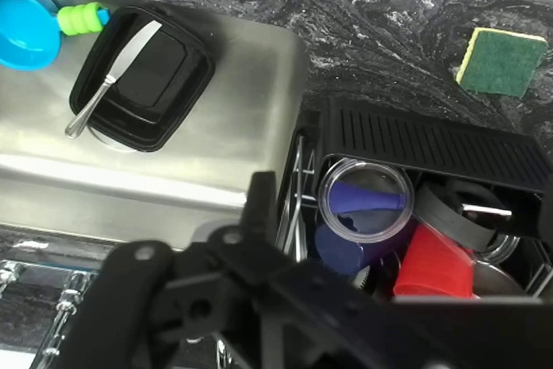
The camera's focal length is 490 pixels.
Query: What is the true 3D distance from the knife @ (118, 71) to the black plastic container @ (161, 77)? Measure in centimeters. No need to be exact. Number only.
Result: 6
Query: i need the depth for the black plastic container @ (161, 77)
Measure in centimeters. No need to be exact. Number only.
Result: 73
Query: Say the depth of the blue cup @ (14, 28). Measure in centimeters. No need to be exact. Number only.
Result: 69
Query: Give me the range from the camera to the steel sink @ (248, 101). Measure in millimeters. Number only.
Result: 766
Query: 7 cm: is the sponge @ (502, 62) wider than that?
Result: Yes
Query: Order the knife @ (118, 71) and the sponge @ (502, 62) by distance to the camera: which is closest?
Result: sponge
